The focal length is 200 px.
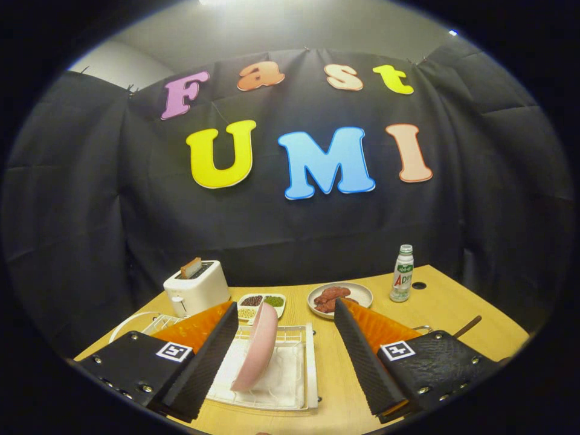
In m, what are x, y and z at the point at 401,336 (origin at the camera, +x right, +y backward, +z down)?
(0.060, -0.075, 0.072)

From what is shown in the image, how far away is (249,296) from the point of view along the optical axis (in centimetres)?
63.4

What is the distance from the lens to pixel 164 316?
399 mm

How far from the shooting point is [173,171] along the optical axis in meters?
0.789

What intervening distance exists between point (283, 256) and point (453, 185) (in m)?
0.895

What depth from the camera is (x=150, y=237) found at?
2.666 ft

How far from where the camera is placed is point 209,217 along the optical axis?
79.5 centimetres

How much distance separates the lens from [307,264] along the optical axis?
2.579 ft

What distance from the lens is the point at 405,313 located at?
428 mm

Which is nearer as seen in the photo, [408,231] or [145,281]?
[408,231]

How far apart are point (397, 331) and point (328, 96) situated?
0.962 m

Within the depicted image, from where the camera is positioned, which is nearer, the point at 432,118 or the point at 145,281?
the point at 432,118

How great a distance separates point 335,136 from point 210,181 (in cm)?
56.6

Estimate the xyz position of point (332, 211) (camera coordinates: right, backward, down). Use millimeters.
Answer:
(167, -767, -29)

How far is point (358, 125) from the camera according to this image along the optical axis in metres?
0.729

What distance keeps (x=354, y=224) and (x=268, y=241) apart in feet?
1.163

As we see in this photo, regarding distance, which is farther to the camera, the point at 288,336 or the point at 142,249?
the point at 142,249
